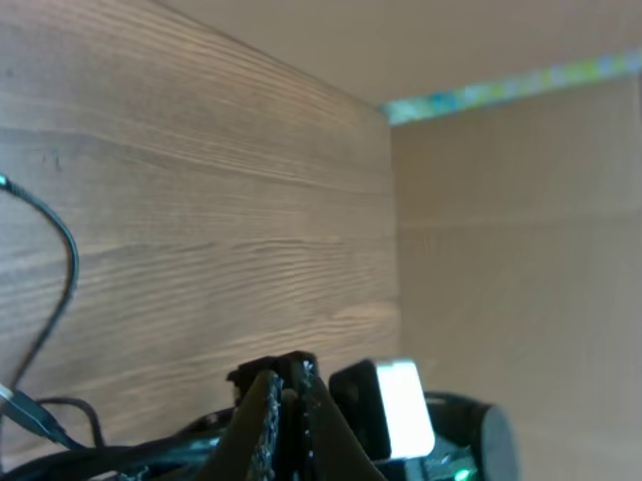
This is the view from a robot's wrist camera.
<question>depth of point (504, 36)
A) 116.1 centimetres B) 59.6 centimetres</question>
<answer>B)</answer>
<question>Distance, point (146, 254) to point (71, 207)?
A) 76.3 centimetres B) 8.5 centimetres C) 17.7 centimetres D) 36.7 centimetres</question>
<answer>B)</answer>
<question>For this image, determine the depth of point (260, 285).
A) 29.2 centimetres B) 15.1 centimetres C) 56.5 centimetres</question>
<answer>C)</answer>
<question>How far is point (597, 461) to point (258, 23)?
A) 83.6 centimetres B) 167.3 centimetres</question>
<answer>A)</answer>
<question>What margin of depth does point (597, 461) have over point (146, 254)?
A) 30.0 centimetres B) 15.2 centimetres</question>
<answer>A)</answer>
<question>When you look at this picture and think about how far things are from the camera, which would you say is nearer, point (258, 23) or point (71, 207)?
A) point (258, 23) B) point (71, 207)</question>
<answer>B)</answer>
<question>Where along the depth axis is point (66, 111), counting from the camera?
A) 66.6 centimetres B) 36.4 centimetres</question>
<answer>B)</answer>
<question>Estimate the true distance between point (504, 36) and point (260, 285).
A) 112.5 centimetres B) 46.7 centimetres C) 72.5 centimetres D) 30.1 centimetres</question>
<answer>B)</answer>
